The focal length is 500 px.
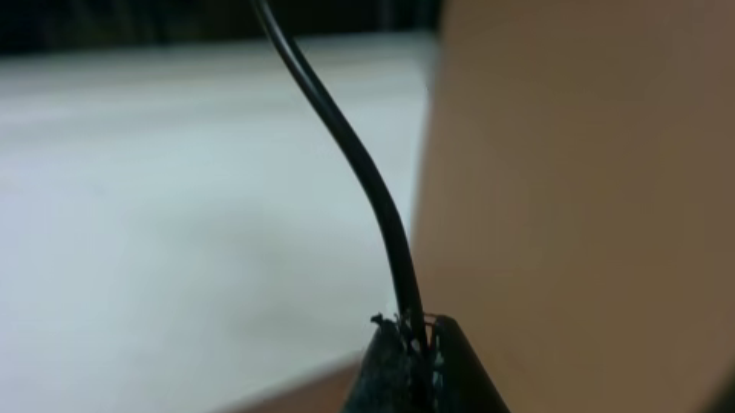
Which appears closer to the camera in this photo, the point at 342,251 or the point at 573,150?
the point at 573,150

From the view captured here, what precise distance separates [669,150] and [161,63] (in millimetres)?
320

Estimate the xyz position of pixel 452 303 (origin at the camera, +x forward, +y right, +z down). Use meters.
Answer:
(0.499, 0.086, 0.097)

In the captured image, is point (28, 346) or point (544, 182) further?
point (28, 346)

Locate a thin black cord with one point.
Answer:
(345,135)

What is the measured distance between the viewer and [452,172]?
0.449 meters

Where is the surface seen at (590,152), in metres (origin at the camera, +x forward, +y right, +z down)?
(0.315, 0.147, -0.036)

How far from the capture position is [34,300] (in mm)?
371

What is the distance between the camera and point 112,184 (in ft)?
1.153

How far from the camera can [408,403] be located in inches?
2.70

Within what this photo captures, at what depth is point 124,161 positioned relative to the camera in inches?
13.65

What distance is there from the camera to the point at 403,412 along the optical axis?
6.6 cm

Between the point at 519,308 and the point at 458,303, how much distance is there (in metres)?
0.087

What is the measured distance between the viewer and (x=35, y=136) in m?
0.314

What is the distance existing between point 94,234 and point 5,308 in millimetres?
76

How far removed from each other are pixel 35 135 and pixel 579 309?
1.241 feet

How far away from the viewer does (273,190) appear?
421 mm

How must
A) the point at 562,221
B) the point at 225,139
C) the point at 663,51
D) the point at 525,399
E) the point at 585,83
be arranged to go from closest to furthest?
the point at 663,51 → the point at 585,83 → the point at 562,221 → the point at 225,139 → the point at 525,399
